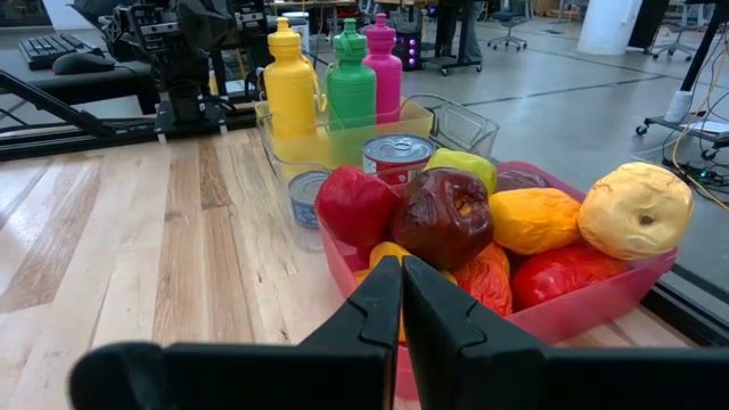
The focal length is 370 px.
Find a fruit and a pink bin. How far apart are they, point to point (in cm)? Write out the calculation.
Fruit: pixel (636, 210), depth ≈ 26.8 cm
Pink bin: pixel (563, 318), depth ≈ 27.6 cm
Gap in the image plane ≈ 9.5 cm
Depth gap = 27.6 - 26.8 = 0.8 cm
Total distance = √(gap in the image plane² + depth gap²) = √(9.5² + 0.8²) = 9.5 cm
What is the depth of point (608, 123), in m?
3.212
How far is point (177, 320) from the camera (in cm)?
31.7
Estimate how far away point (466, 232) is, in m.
0.257
